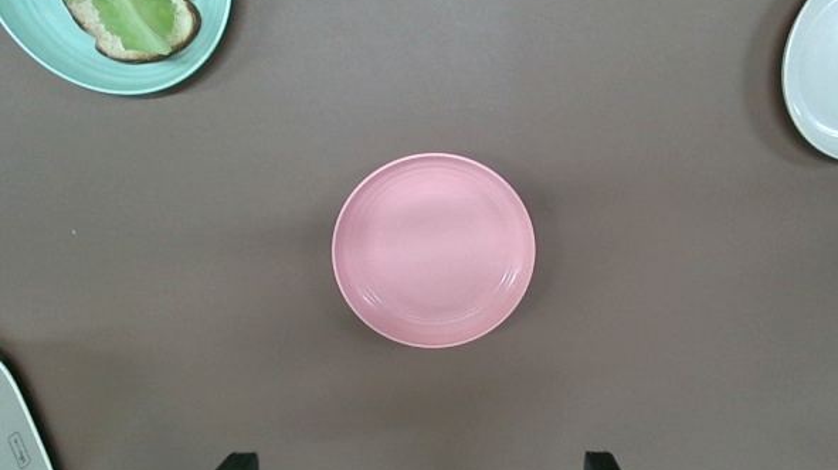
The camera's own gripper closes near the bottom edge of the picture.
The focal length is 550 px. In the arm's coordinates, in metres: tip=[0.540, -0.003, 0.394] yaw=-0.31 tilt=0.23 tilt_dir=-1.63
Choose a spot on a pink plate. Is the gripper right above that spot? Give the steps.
Pink plate: pixel (436, 251)
Going straight down, the gripper lands at: (422, 196)
Error right in the picture ≈ 0.011 m
Error up in the picture ≈ -0.056 m
Picture right, in the arm's axes = (cos(yaw), sin(yaw)) = (cos(-0.31), sin(-0.31)) = (0.952, -0.305)
Picture up, in the arm's axes = (-sin(yaw), cos(yaw)) = (0.305, 0.952)
Move = error right × picture right + error up × picture up = 0.011 × (0.952, -0.305) + (-0.056) × (0.305, 0.952) = (-0.007, -0.057) m
Target = tip + move = (0.540, -0.003) + (-0.007, -0.057) = (0.533, -0.060) m
Distance to move = √((-0.007)² + (-0.057)²) = 0.057 m
Lined up (within 0.02 m)? 0.057 ≥ 0.02, so no
